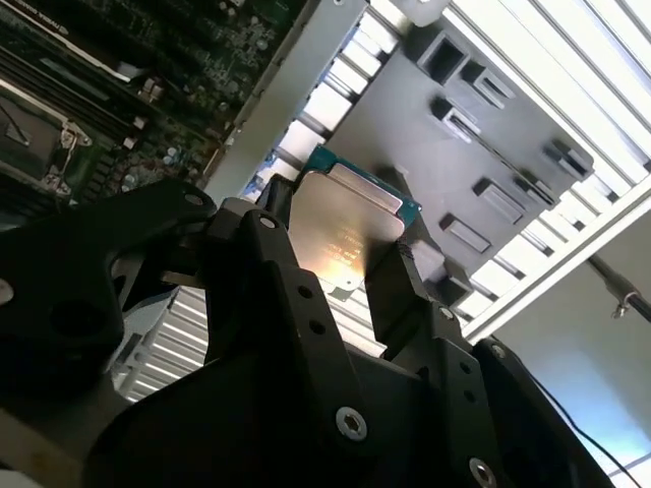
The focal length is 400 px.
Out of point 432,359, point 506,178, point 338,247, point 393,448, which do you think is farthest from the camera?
point 506,178

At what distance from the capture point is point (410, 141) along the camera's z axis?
1.195ft

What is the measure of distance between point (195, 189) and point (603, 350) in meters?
2.108

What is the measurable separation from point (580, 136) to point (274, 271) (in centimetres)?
39.2

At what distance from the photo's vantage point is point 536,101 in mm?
354

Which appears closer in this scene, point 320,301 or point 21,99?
point 320,301

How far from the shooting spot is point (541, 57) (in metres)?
0.337

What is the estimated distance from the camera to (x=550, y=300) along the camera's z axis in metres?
1.568

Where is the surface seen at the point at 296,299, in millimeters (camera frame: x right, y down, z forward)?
(-6, 11, 82)

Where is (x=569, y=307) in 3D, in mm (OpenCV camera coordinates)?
(977, 257, 1595)

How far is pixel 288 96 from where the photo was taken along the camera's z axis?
18.1cm

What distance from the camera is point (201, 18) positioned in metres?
0.295

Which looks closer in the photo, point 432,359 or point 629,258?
point 432,359

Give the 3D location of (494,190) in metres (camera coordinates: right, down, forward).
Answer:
(0.162, -0.050, 0.381)

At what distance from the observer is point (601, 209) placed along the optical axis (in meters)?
0.411

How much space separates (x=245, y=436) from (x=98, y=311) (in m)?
0.031

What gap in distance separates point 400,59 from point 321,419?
0.328 meters

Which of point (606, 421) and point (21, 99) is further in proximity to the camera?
point (606, 421)

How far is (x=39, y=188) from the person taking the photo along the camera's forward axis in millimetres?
364

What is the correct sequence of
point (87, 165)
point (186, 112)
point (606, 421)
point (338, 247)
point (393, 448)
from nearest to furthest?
point (393, 448) → point (338, 247) → point (186, 112) → point (87, 165) → point (606, 421)

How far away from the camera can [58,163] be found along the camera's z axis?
351 mm

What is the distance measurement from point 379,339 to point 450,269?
11.78 inches

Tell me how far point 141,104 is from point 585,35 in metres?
0.369
